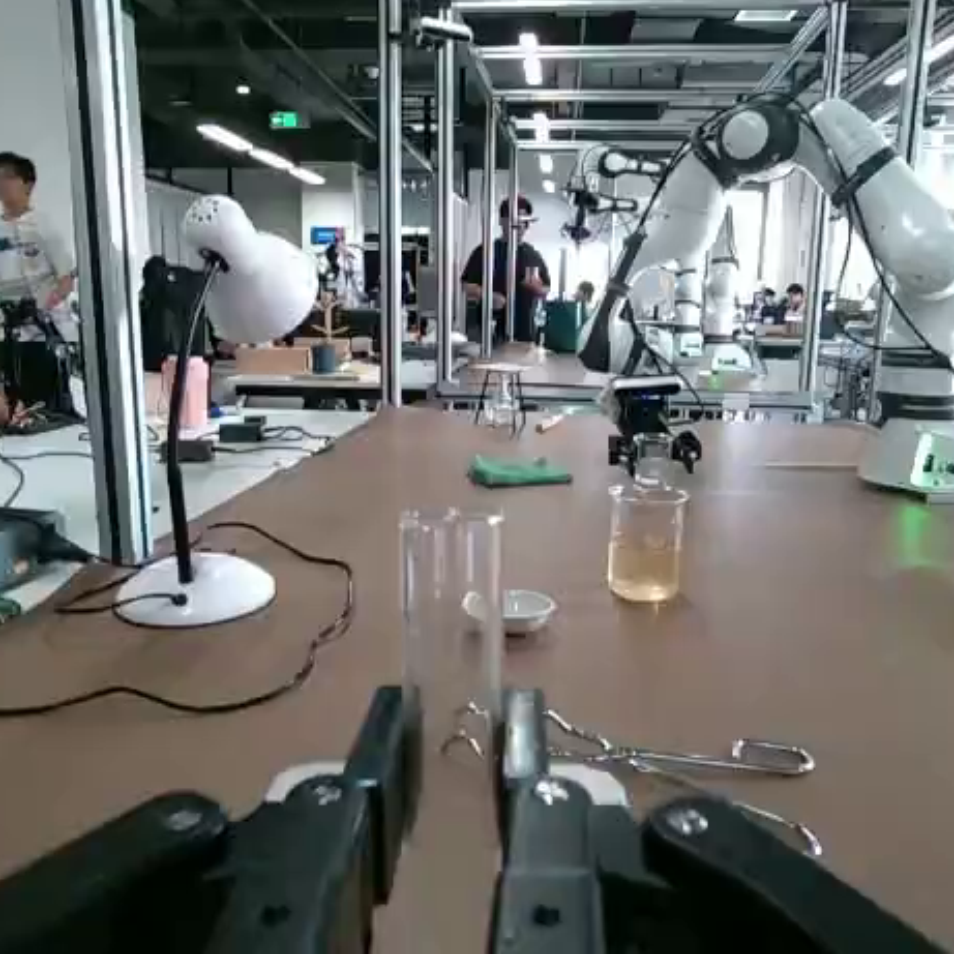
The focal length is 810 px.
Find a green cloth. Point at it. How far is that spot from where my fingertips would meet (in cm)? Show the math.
Where the fingertips would meet: pixel (461, 729), depth ≈ 15.6 cm
Green cloth: pixel (489, 472), depth ≈ 122.3 cm
Ahead = object depth - fingertip depth = 122.3 - 15.6 = 106.7 cm
Right of the fingertips ≈ -1.4 cm
Down from the fingertips ≈ -4.4 cm
Total distance = sqrt(ahead^2 + right^2 + down^2) = sqrt(106.7^2 + (-1.4)^2 + (-4.4)^2) = 106.8 cm
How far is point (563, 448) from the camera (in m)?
1.517
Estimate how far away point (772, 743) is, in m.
0.512
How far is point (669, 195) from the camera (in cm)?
132.3
